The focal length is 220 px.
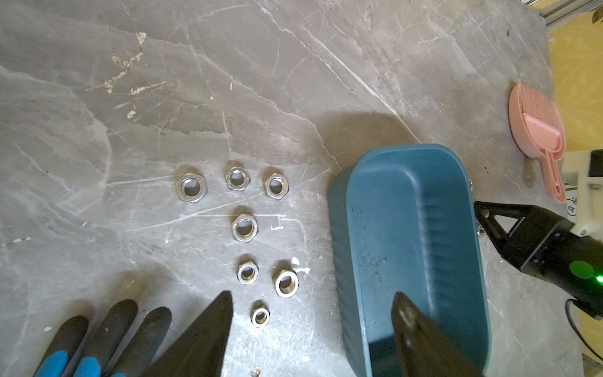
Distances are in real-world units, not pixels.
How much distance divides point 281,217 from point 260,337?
112 mm

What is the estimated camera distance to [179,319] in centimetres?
20.2

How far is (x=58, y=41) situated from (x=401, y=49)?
1.240 ft

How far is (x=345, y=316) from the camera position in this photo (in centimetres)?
23.1

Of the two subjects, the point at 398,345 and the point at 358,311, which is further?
the point at 358,311

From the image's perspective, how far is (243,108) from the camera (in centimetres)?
23.0

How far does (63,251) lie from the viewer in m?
0.18

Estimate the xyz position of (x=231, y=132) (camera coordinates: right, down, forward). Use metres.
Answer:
(-0.071, -0.053, 0.225)

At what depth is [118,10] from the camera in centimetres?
19.6

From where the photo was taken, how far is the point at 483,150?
359 mm

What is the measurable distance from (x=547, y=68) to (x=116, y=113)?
77.2 cm

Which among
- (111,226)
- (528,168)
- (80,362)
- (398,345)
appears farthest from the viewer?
(528,168)

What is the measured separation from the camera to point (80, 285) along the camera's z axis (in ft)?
0.59

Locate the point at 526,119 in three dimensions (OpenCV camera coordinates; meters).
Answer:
(0.406, -0.117, 0.378)

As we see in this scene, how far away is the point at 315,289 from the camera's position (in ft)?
0.81

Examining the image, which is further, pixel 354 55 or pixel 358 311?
pixel 354 55

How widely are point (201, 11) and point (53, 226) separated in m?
0.22

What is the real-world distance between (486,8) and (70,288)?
0.69 meters

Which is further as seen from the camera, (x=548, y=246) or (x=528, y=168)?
(x=528, y=168)

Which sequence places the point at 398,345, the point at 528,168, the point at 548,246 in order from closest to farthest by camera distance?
the point at 398,345 → the point at 548,246 → the point at 528,168

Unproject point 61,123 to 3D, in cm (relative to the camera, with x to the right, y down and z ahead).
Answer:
(-19.2, -4.9, 18.0)

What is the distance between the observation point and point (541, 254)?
22.9cm

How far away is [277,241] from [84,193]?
167mm
